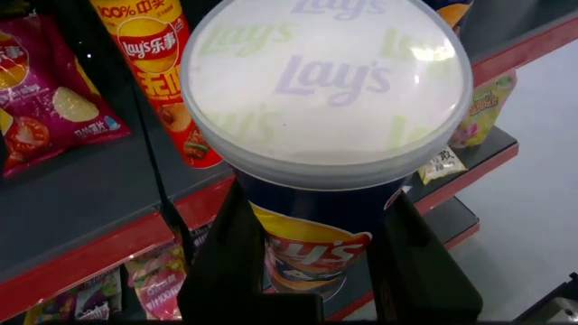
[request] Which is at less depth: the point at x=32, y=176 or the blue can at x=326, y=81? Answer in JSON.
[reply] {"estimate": "blue can at x=326, y=81"}
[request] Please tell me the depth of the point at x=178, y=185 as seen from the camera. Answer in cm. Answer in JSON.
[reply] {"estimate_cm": 35.2}
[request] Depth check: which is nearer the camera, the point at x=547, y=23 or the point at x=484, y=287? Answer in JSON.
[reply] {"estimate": "point at x=547, y=23"}
